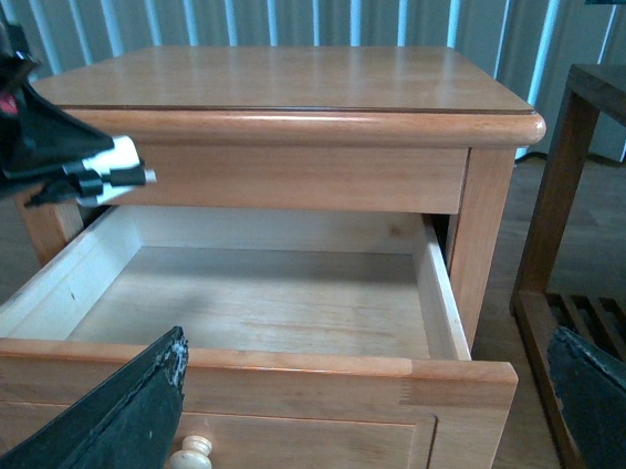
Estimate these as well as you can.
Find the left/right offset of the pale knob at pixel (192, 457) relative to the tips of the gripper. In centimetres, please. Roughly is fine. 9 cm to the left
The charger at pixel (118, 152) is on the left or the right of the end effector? left
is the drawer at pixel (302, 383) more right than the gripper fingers no
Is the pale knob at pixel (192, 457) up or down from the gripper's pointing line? down
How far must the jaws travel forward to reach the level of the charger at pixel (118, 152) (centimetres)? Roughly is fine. about 16 cm
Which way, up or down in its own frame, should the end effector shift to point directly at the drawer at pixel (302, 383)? down
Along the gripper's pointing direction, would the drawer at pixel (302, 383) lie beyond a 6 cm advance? yes
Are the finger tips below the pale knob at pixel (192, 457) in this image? no
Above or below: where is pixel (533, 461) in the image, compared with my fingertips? below
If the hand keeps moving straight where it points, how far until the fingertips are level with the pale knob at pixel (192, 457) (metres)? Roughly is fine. about 0.08 m
